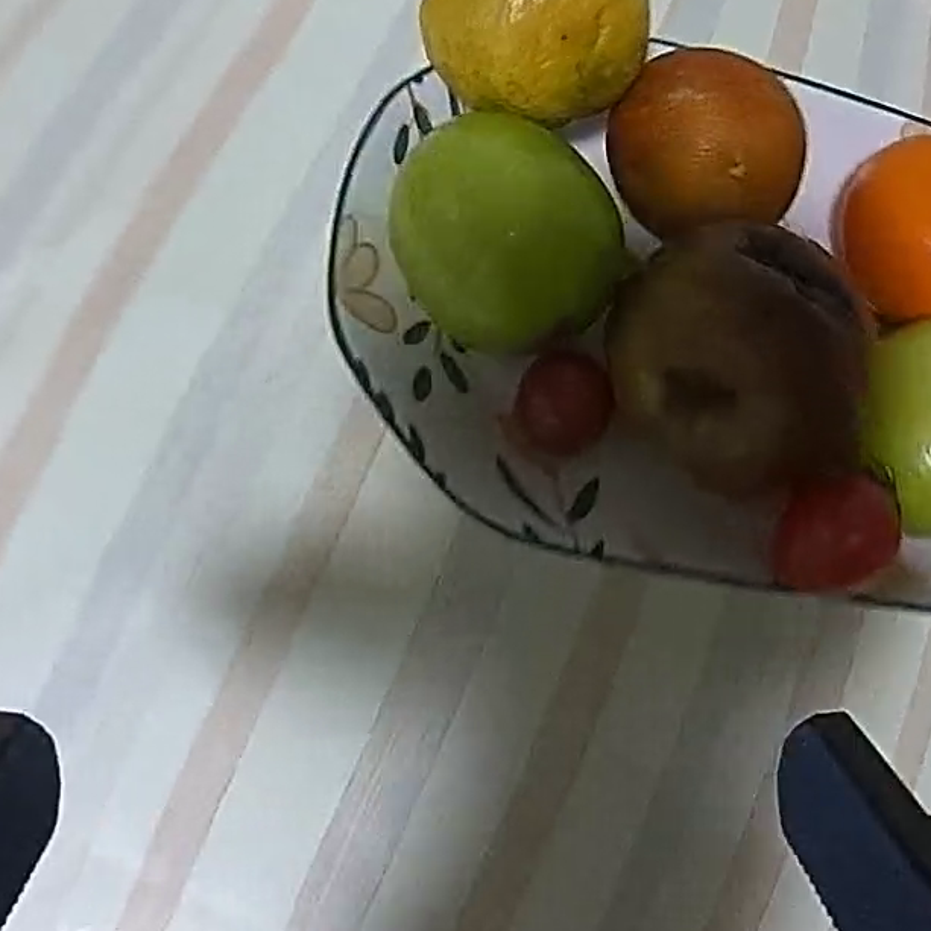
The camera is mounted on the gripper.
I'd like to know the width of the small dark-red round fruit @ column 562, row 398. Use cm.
2.3 cm or so.
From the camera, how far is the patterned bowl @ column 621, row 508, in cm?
That's 22.9 cm.
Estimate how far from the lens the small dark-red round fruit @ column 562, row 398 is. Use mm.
It's roughly 223 mm from the lens.
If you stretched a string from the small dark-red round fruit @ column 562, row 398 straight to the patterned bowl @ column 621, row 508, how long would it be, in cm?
Close to 3.2 cm.
